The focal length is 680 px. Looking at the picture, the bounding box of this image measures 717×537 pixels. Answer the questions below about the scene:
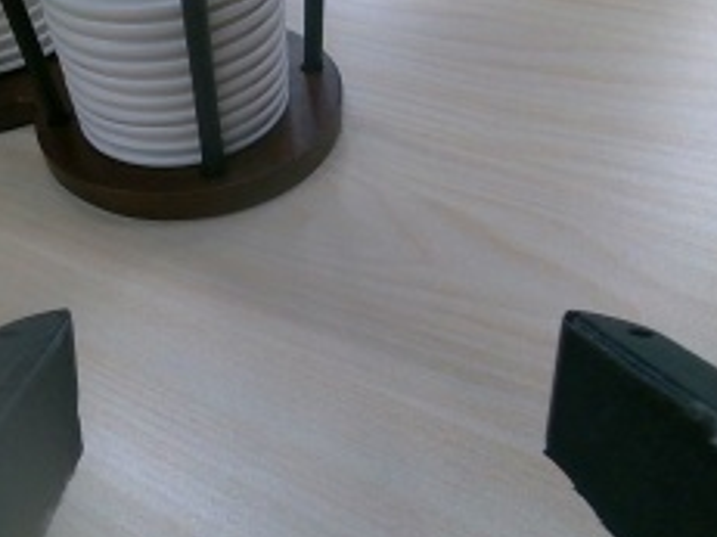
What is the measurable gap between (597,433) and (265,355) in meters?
0.098

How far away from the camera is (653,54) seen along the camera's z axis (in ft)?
0.902

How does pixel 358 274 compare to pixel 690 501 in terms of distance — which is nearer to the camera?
pixel 690 501

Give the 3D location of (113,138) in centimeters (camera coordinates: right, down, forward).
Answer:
(-7.5, -4.0, 20.0)

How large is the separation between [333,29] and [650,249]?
6.09 inches

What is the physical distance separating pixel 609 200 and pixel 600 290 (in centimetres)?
3.8

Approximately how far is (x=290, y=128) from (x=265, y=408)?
0.324 feet

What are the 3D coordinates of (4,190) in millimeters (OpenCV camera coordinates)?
(-119, -27, 214)

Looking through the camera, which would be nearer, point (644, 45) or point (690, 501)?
point (690, 501)

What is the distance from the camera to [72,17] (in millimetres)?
174

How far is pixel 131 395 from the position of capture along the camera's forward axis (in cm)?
16.3

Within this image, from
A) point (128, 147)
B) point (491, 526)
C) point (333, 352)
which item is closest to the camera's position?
point (491, 526)

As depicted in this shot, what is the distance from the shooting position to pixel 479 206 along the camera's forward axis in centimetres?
21.5

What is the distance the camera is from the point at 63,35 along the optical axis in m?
0.182

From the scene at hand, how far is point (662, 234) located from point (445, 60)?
4.25 inches

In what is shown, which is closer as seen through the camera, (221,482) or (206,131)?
(221,482)

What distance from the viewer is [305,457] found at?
154 mm

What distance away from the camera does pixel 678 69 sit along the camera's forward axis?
26.7cm

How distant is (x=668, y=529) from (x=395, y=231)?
0.134 meters

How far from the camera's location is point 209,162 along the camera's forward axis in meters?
0.199

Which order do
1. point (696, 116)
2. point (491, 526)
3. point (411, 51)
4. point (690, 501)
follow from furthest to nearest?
point (411, 51) > point (696, 116) > point (491, 526) > point (690, 501)

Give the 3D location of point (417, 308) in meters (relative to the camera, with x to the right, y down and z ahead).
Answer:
(0.015, 0.011, 0.186)

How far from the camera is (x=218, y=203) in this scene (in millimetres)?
204
